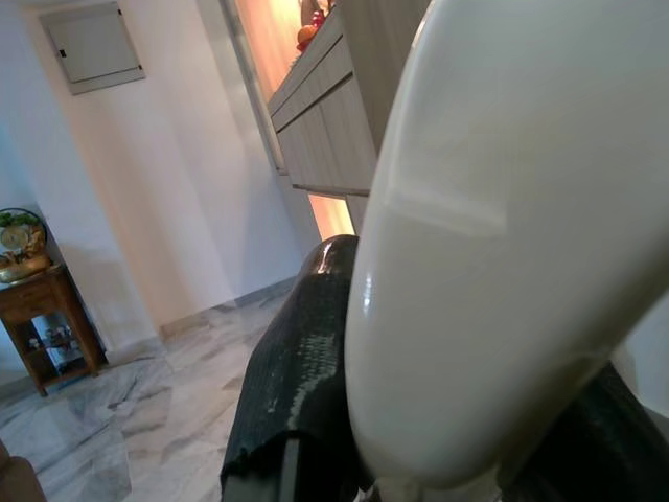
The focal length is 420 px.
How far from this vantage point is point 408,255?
0.061 m

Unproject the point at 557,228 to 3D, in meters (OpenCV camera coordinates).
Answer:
(0.028, -0.002, 0.053)

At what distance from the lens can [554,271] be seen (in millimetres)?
53

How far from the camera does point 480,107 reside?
0.057 meters

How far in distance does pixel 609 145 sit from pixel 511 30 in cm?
1.9

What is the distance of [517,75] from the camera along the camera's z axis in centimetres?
5.4

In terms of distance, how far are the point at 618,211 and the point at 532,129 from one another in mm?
14

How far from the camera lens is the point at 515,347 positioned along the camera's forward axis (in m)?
0.056

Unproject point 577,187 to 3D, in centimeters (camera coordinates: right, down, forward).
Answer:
(3.0, -0.7, 5.2)

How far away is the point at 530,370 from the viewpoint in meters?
0.057

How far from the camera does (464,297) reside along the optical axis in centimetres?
5.8

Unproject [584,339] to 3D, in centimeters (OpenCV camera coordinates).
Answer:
(3.3, 1.2, 5.6)

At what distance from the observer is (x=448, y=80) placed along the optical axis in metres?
0.059

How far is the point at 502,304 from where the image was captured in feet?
0.184
